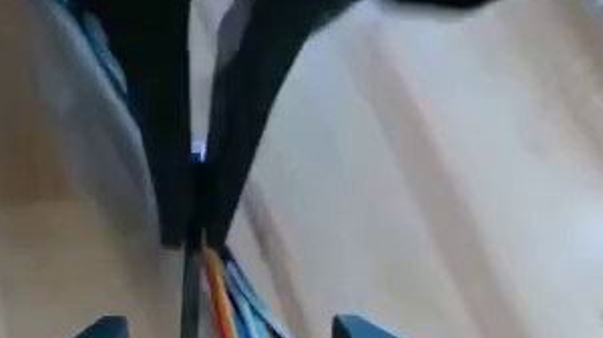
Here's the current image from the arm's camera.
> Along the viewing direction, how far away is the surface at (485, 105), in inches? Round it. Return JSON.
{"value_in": 14}
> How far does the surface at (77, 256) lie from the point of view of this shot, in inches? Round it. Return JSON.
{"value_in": 7}
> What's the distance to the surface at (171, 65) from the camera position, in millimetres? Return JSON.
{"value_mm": 160}
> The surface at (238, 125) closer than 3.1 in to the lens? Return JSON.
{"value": false}
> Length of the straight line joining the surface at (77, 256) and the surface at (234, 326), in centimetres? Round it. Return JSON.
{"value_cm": 5}
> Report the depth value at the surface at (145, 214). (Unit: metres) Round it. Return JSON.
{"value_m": 0.20}
